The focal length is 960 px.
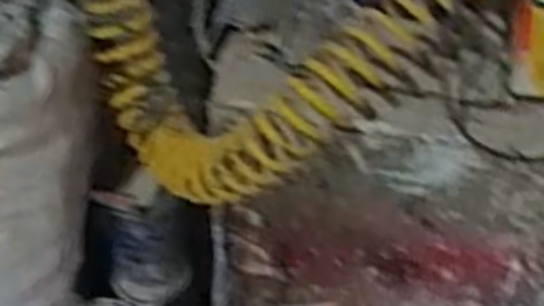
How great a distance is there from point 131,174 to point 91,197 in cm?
6.5

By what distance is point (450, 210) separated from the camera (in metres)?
1.01

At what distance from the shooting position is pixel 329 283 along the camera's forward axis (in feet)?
3.76

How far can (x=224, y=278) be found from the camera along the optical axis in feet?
3.85

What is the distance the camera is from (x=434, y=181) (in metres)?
0.98

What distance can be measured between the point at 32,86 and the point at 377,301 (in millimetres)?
465

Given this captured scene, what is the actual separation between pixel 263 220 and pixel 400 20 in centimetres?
28.1

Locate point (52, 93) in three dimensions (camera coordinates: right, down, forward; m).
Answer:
(-0.237, -0.065, 1.069)

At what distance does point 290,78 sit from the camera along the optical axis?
93.1 cm

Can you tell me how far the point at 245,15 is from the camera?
1065 millimetres

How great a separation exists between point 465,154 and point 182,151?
0.926 feet

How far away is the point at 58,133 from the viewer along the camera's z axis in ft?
3.58

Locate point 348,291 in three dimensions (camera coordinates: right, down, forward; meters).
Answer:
(0.091, 0.165, 1.147)

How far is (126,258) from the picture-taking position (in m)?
1.31

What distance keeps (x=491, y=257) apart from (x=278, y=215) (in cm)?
24.1

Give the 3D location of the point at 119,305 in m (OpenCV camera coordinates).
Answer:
(-0.203, 0.204, 1.332)

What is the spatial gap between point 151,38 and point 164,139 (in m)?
0.11

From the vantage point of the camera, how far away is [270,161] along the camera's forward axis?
0.92 metres
